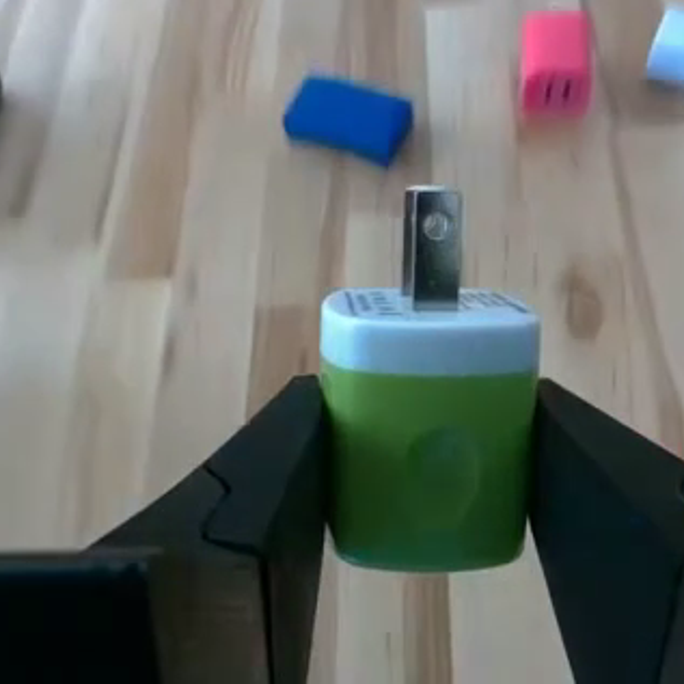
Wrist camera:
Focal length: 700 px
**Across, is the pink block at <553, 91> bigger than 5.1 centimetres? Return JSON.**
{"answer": false}

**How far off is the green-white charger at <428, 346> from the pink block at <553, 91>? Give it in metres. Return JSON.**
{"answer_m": 0.299}

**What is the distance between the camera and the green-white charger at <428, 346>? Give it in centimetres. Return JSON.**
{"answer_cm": 8.5}

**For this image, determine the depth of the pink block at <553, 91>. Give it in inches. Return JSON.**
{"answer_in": 13.7}

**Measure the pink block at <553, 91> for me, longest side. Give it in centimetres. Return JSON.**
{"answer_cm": 4.9}

